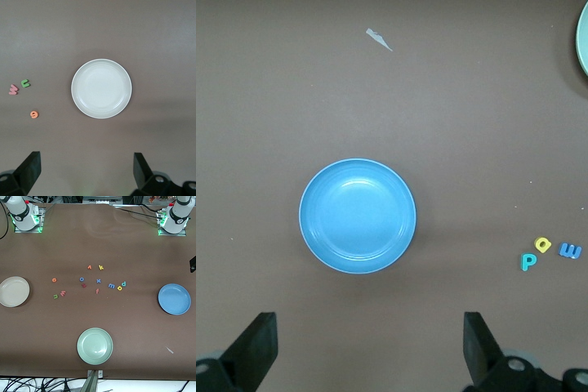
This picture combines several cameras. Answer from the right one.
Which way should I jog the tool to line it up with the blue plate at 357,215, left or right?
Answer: left
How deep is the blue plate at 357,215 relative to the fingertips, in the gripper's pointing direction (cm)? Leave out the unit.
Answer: 39.0
